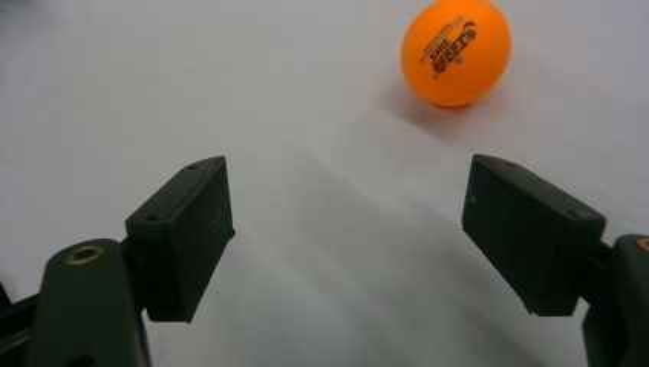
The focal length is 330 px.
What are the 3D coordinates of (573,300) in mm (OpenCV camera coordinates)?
(54, 25, 71)

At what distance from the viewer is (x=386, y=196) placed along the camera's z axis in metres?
0.130

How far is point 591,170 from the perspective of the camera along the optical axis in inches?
4.62

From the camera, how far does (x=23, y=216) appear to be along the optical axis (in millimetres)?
166

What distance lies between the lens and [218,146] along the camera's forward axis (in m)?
0.157

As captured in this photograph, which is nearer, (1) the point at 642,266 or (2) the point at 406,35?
(1) the point at 642,266

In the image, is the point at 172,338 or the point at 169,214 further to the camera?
the point at 172,338

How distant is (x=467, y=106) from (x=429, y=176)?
1.46 inches

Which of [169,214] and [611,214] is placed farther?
[611,214]

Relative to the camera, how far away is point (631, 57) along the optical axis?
0.133m

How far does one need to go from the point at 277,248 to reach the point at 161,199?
0.061 metres

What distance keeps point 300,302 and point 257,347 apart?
0.021m

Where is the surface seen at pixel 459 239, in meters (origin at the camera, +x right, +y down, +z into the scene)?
(0.048, 0.020, 0.117)

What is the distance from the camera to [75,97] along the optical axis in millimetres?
200

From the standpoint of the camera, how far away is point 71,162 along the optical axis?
0.574 feet

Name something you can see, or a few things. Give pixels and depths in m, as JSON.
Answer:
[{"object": "ball", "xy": [456, 51], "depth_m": 0.112}]

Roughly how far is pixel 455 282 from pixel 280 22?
0.162 meters

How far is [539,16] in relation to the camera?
0.498 ft
